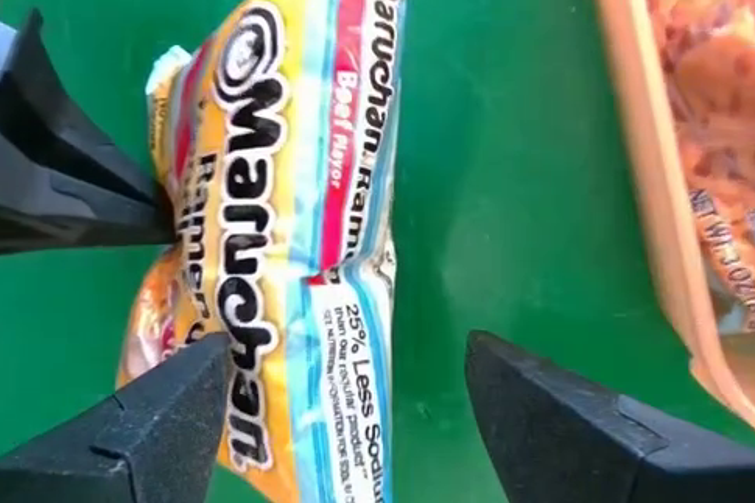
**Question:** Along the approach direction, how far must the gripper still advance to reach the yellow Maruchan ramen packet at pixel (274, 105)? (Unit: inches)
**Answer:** 0.8 in.

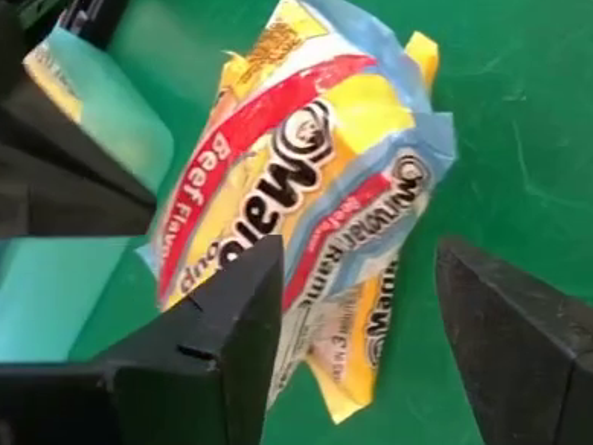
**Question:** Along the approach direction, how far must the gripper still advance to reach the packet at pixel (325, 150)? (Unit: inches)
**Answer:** 1.9 in.

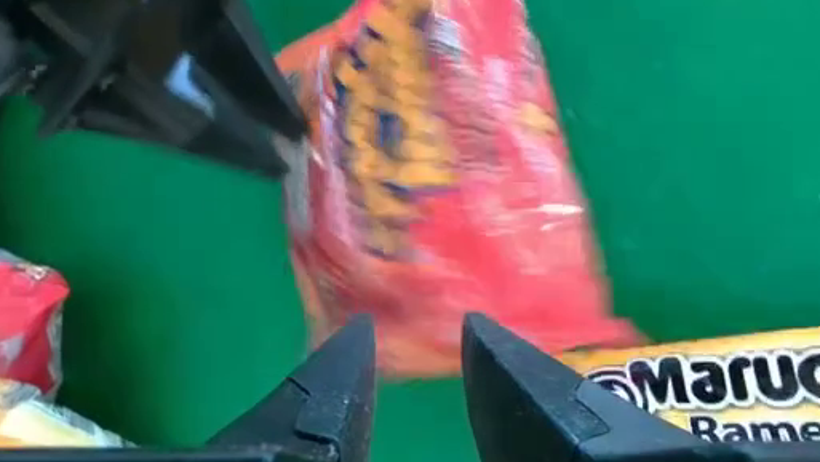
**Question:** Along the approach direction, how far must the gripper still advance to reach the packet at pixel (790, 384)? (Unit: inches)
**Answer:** 0.9 in.

